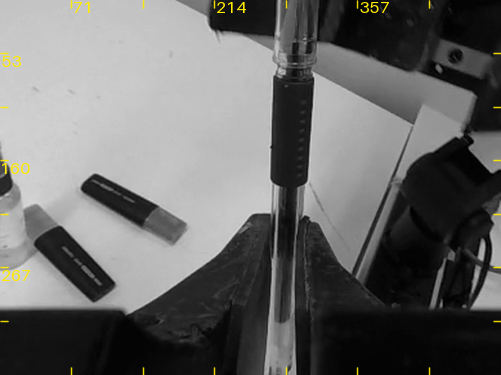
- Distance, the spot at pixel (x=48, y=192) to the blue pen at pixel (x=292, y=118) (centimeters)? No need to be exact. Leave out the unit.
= 42
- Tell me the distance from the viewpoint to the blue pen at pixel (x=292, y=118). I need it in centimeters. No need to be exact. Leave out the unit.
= 13
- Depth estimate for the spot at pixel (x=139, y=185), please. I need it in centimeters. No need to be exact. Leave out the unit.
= 53
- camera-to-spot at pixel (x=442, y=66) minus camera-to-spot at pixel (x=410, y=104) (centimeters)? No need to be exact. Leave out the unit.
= -56
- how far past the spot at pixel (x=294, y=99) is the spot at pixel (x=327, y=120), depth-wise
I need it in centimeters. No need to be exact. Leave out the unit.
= 54
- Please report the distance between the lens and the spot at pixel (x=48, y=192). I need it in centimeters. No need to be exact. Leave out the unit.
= 49
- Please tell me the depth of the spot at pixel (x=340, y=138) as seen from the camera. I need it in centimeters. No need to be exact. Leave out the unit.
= 65
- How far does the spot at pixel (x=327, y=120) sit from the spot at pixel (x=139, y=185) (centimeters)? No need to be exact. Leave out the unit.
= 27
